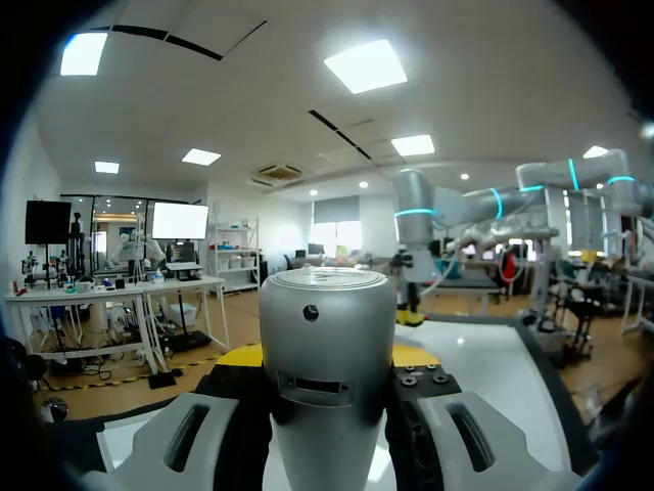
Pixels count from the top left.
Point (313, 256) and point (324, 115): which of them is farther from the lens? Point (313, 256)
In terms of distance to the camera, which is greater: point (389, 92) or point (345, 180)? Point (345, 180)
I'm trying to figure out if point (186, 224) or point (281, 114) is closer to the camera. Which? Point (186, 224)
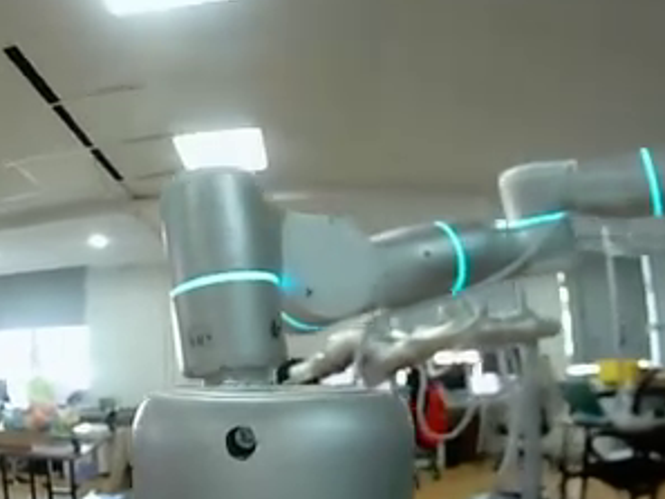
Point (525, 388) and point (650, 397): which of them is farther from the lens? Point (650, 397)
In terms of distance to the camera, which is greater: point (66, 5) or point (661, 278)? Point (661, 278)
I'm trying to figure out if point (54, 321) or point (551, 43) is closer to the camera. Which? Point (551, 43)
